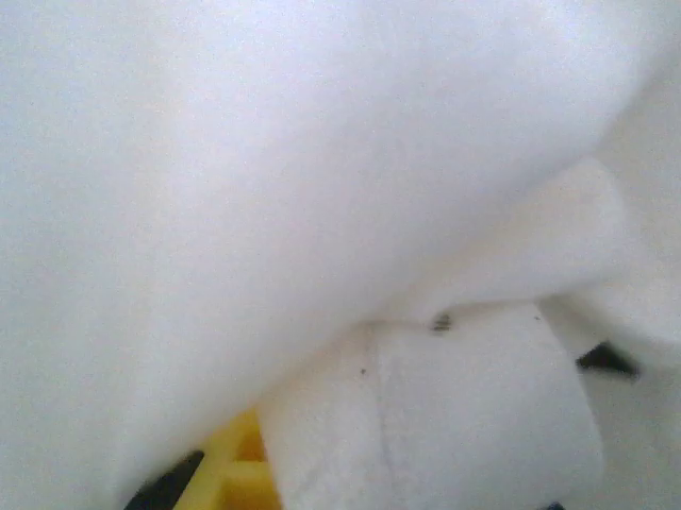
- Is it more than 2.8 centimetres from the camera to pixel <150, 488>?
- yes
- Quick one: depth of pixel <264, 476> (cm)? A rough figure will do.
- Pixel <264, 476> sits about 6 centimetres away.
